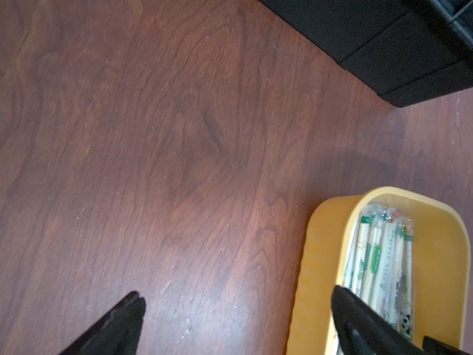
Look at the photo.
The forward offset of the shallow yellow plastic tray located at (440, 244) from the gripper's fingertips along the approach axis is 9.9 centimetres.
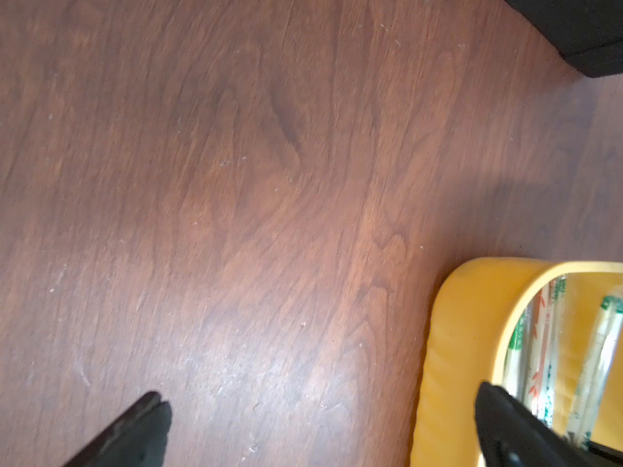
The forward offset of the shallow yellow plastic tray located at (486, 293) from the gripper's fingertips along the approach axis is 8.2 centimetres.
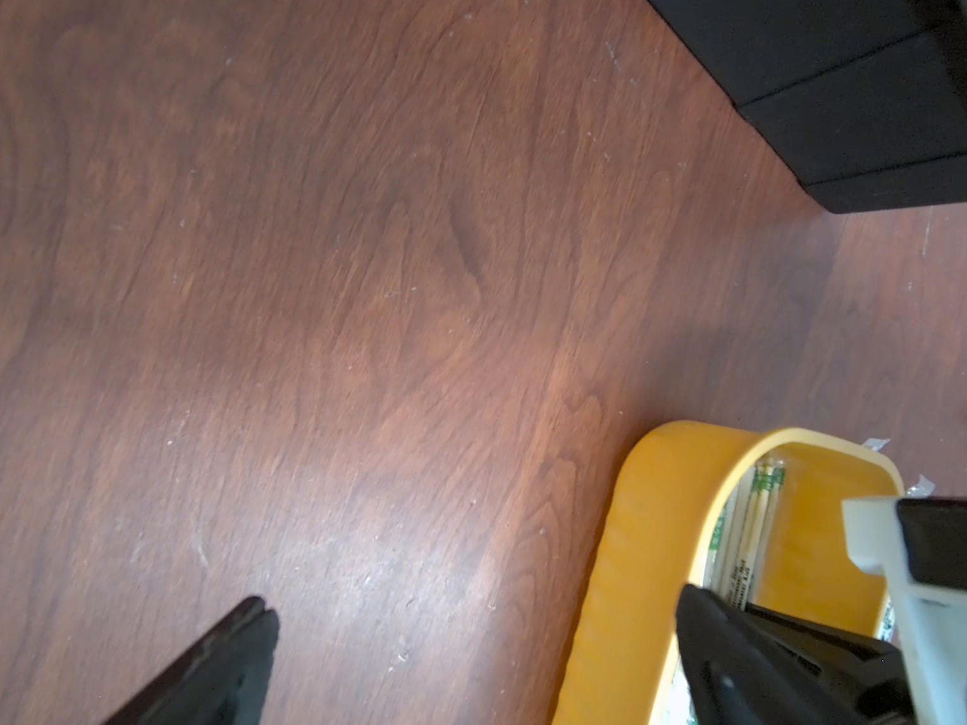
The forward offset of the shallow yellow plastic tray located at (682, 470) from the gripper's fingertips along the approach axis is 9.4 centimetres.
